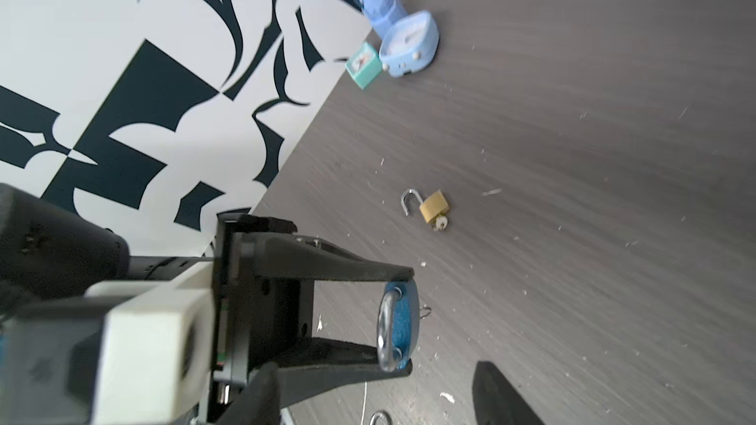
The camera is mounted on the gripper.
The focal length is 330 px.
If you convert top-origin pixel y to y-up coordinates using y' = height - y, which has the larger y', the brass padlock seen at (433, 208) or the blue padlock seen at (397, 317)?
The brass padlock.
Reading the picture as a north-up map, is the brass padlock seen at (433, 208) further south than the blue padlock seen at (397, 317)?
No.
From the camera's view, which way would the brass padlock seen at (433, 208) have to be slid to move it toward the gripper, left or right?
Left.
